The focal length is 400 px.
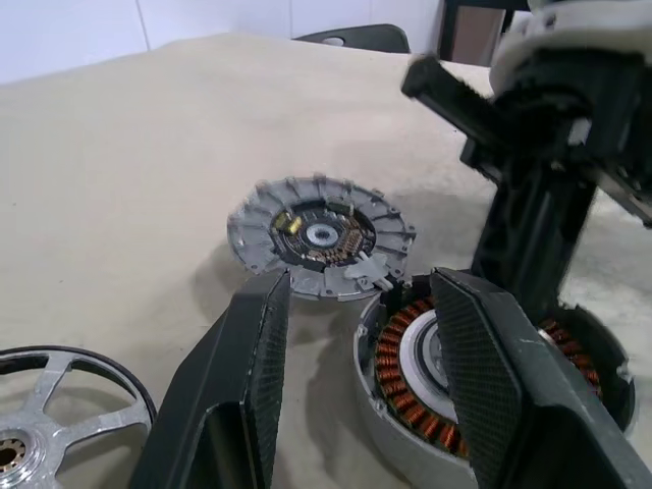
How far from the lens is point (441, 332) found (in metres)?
0.105

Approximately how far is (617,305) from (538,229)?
0.112 m

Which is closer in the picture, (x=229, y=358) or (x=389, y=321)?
(x=229, y=358)

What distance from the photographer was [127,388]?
5.46 inches

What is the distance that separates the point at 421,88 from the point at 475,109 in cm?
2.1

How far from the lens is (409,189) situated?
286 millimetres

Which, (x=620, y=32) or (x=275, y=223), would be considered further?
(x=275, y=223)

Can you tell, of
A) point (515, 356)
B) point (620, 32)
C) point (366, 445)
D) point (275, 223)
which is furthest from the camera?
point (275, 223)

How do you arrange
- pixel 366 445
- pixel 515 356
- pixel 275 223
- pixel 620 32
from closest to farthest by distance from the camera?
pixel 515 356, pixel 620 32, pixel 366 445, pixel 275 223

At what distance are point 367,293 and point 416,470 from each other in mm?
62

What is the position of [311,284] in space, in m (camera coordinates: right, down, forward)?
(-0.005, 0.014, 0.157)

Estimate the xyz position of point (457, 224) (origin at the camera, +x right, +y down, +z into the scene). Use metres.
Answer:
(0.084, -0.016, 0.252)

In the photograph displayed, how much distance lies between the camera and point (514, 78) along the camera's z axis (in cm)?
13.6

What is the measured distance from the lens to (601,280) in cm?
21.5

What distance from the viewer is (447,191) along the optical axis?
0.937ft

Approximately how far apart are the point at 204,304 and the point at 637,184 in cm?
18.2

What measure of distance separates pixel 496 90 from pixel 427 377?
0.362 ft

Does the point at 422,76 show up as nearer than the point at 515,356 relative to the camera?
No

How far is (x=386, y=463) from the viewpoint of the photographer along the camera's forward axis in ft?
0.454

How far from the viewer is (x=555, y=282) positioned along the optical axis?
131mm

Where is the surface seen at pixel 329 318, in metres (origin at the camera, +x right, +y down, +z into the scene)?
(0.002, 0.033, 0.191)

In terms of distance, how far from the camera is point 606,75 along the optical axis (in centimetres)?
11.4

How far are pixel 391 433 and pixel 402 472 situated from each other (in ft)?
0.063
